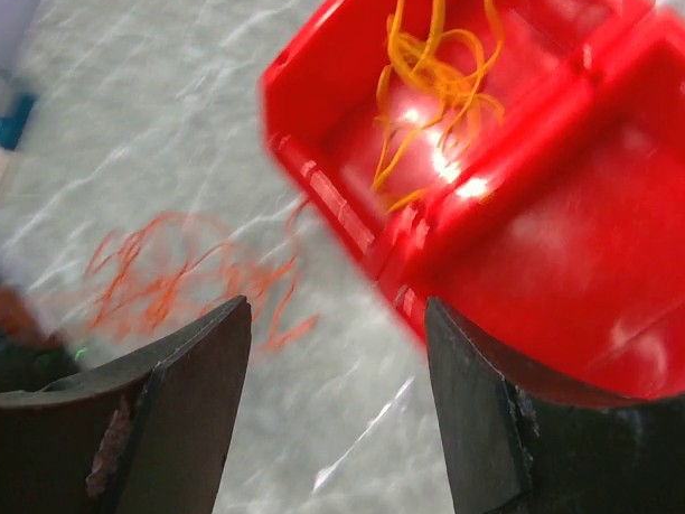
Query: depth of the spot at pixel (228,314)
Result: Approx. 12.4 centimeters
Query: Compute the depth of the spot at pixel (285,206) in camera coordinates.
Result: Approx. 32.3 centimeters
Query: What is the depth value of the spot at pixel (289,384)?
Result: Approx. 32.1 centimeters
